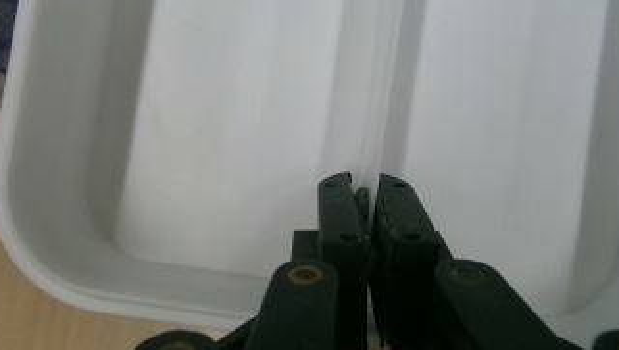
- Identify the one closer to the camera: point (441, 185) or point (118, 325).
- Point (441, 185).
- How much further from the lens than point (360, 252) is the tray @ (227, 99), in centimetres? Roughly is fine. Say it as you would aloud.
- Twelve centimetres.
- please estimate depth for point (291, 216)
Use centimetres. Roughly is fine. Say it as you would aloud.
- Nineteen centimetres.
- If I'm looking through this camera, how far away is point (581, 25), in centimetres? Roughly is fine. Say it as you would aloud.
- Twenty centimetres.
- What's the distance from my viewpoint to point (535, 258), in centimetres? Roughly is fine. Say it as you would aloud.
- Nineteen centimetres.
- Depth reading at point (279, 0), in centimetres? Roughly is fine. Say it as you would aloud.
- Twenty centimetres.
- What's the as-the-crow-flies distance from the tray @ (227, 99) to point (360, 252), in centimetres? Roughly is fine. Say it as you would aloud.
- Fourteen centimetres.
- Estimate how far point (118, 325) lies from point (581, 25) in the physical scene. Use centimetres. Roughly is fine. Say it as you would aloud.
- Thirty centimetres.
